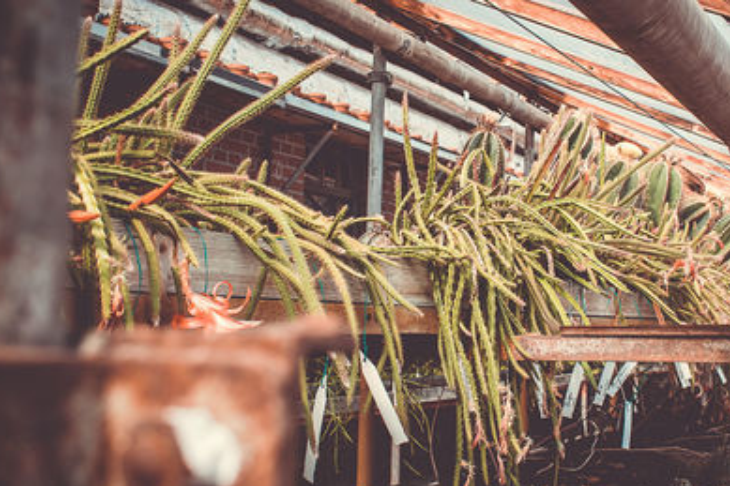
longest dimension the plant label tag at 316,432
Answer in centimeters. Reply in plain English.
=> Physically, the plant label tag at 316,432 is about 16.5 cm in length.
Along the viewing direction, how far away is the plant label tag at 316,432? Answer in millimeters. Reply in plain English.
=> The range from the camera to the plant label tag at 316,432 is 1329 mm.
